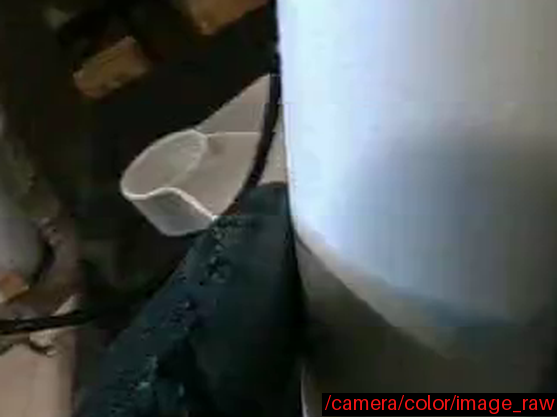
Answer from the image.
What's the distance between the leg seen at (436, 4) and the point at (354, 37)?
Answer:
0.9 centimeters
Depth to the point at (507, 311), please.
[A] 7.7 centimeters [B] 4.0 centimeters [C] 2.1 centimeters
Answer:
[A] 7.7 centimeters
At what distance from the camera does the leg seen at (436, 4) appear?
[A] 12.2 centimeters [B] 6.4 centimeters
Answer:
[B] 6.4 centimeters
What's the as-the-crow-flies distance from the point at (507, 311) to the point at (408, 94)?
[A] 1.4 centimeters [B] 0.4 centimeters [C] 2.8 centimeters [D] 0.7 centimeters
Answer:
[C] 2.8 centimeters
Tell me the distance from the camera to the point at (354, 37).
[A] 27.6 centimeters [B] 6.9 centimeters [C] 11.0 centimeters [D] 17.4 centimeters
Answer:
[B] 6.9 centimeters
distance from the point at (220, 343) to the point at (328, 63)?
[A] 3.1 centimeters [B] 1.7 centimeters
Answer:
[A] 3.1 centimeters
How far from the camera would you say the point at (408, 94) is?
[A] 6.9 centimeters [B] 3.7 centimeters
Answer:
[A] 6.9 centimeters
